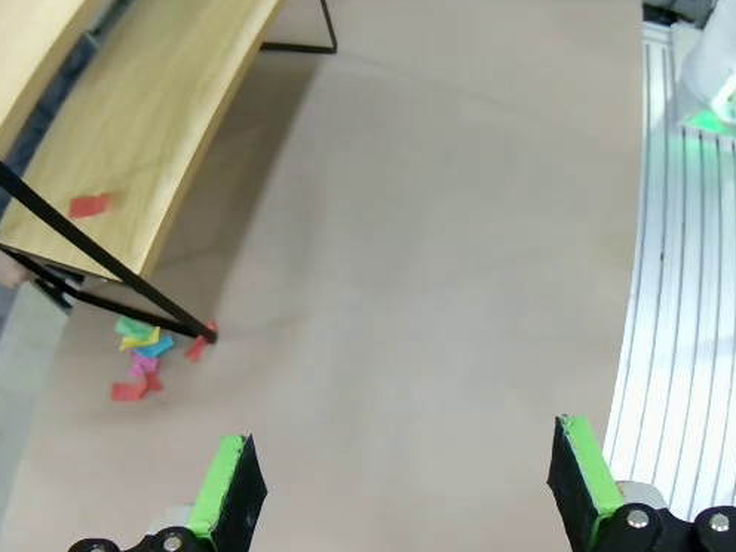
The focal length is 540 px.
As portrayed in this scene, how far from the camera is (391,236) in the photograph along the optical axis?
557mm

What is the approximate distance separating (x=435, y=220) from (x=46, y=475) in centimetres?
52.3

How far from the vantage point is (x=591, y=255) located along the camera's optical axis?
0.518 meters

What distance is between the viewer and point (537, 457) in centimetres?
45.4

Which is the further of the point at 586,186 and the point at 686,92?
the point at 686,92

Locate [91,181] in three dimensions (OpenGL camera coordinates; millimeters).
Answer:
(-251, 86, -440)

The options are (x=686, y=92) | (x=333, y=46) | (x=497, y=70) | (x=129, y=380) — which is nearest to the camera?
(x=129, y=380)

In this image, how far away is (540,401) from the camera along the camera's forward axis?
18.60 inches

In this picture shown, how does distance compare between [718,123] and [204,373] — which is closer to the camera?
[204,373]

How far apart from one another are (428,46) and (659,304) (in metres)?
0.451

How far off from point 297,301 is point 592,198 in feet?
1.088

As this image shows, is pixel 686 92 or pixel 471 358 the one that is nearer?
pixel 471 358

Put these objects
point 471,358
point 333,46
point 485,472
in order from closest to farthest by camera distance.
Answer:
point 485,472 → point 471,358 → point 333,46

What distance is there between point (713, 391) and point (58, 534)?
79.9 centimetres

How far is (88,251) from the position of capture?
1.090ft

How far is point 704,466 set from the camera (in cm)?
54.0

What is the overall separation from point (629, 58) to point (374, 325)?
480 millimetres

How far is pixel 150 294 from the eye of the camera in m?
0.411

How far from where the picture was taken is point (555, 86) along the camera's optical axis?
603 millimetres

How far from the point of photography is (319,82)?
2.144 feet

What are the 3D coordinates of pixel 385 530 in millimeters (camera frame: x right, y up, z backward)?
(15, -229, -449)

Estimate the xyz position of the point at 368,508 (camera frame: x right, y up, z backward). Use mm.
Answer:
(1, -210, -458)

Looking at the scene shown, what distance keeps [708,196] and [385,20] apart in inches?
20.86
